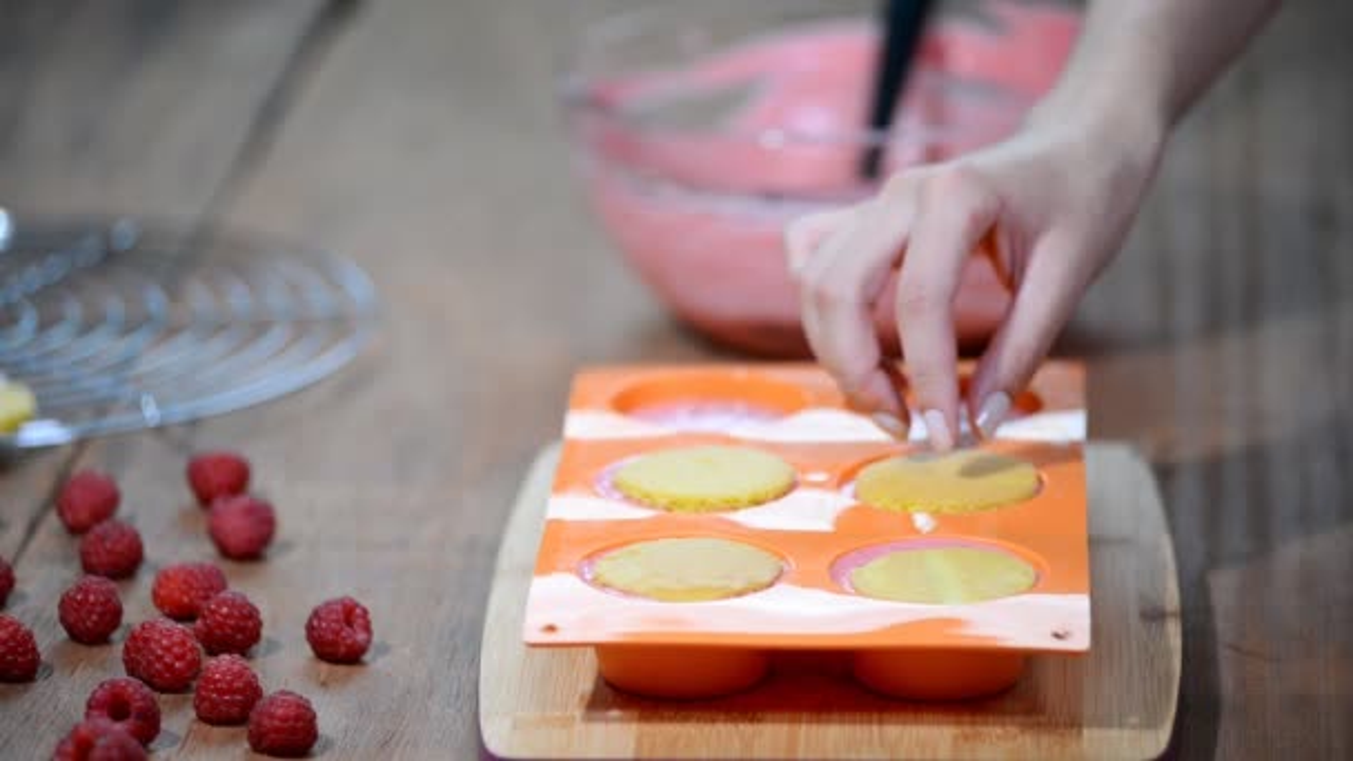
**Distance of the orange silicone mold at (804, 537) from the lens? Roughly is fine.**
0.99 metres

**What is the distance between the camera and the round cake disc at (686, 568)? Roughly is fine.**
0.97 metres

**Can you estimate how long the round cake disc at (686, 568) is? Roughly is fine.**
0.06 metres

